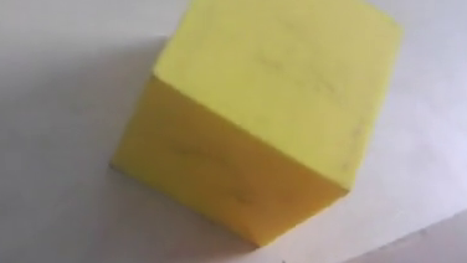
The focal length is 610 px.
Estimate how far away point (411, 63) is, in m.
0.261
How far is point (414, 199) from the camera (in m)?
0.241
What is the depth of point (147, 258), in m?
0.194
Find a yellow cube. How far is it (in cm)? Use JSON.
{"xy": [251, 124], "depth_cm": 15.1}
